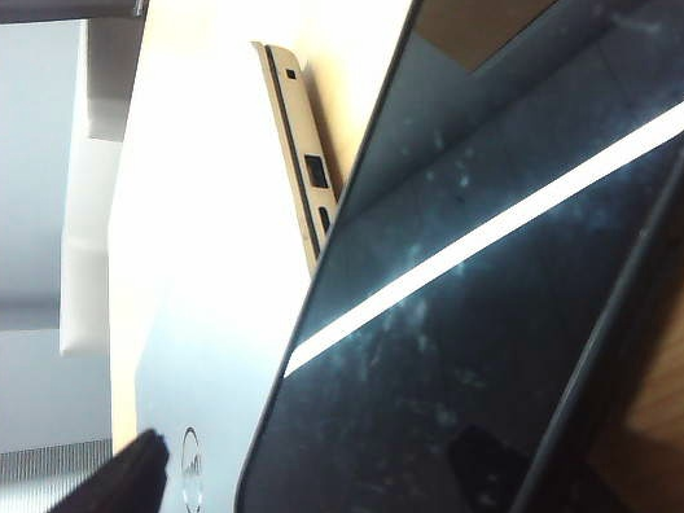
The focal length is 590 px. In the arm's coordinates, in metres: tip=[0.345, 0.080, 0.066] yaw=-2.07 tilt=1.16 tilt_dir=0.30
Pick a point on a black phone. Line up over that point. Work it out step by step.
Black phone: pixel (542, 121)
Spot straight below the gripper: (436, 443)
Gap right in the picture ≈ 0.020 m
Gap up in the picture ≈ 0.054 m
Picture right, in the arm's axes = (cos(yaw), sin(yaw)) = (cos(-2.07), sin(-2.07)) = (-0.479, -0.878)
Picture up, in the arm's axes = (-sin(yaw), cos(yaw)) = (0.878, -0.479)
Move = gap right · picture right + gap up · picture up = 0.020 · (-0.479, -0.878) + 0.054 · (0.878, -0.479) = (0.038, -0.043) m
Goal = tip + move = (0.345, 0.080) + (0.038, -0.043) = (0.383, 0.037) m
Distance to move = √(0.038² + (-0.043)²) = 0.057 m
Already lined up (within 0.02 m)? 0.057 ≥ 0.02, so no
